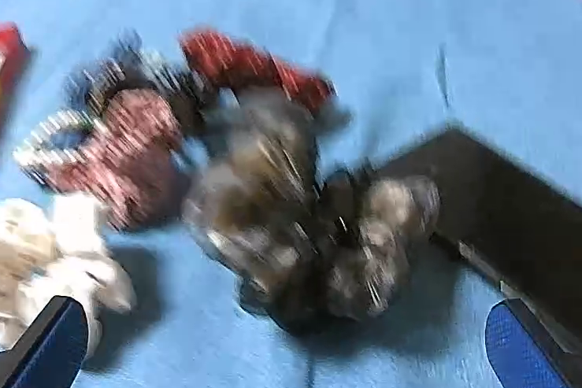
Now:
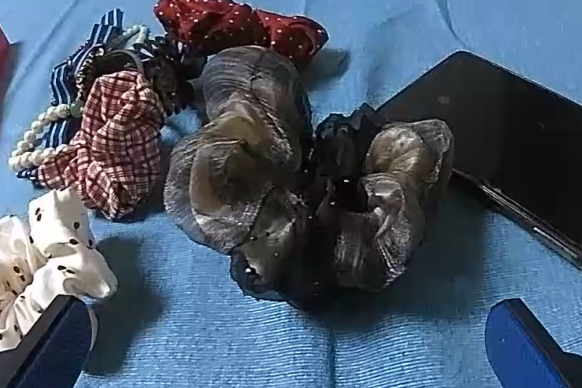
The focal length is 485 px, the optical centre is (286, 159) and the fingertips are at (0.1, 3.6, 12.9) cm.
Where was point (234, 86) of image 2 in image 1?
[254, 124]
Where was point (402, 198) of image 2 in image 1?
[391, 245]
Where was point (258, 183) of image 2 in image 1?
[270, 214]
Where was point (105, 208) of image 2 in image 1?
[115, 219]
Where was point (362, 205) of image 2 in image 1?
[357, 246]
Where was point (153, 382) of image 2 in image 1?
[142, 381]
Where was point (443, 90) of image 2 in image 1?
[433, 158]
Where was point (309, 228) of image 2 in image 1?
[313, 259]
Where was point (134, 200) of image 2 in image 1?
[142, 216]
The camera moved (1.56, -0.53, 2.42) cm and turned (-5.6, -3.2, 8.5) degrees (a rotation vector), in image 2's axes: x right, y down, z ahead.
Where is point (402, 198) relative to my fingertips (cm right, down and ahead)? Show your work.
Match in image 1: (391, 245)
Lens distortion: too large to triangulate
Estimated depth ≈ 15.9 cm
Right of the camera = (x - centre x) × depth / focal length = (402 - 286) × 15.9 / 485 = 3.8 cm
Down from the camera = (y - centre y) × depth / focal length = (198 - 159) × 15.9 / 485 = 1.3 cm
From the fingertips = (right, down, depth) - fingertips = (3.8, 1.3, 15.9) - (0.1, 3.6, 12.9) = (3.7, -2.3, 3.0) cm
Between the fingers? no
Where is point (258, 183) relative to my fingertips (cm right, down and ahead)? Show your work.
Match in image 1: (270, 214)
Lens distortion: small
With the camera's turn undone = (270, 214) rotated by (5.6, 3.2, -8.5) degrees = (302, 166)
Parallax in x = 302 - 258 = 44 px
Pixels from centre = 302 - 286 = 16 px
Depth = (focal length × move right - pixels from centre × move ahead) / parallax = (485 × 1.56 - 16 × 2.42) / 44 = (756.6 - 38.72) / 44 = 717.88 / 44 = 16.3 cm
Right of the camera = (x - centre x) × depth / focal length = (258 - 286) × 16.3 / 485 = -0.9 cm
Down from the camera = (y - centre y) × depth / focal length = (183 - 159) × 16.3 / 485 = 0.8 cm
From the fingertips = (right, down, depth) - fingertips = (-0.9, 0.8, 16.3) - (0.1, 3.6, 12.9) = (-1.0, -2.8, 3.4) cm
Between the fingers? no
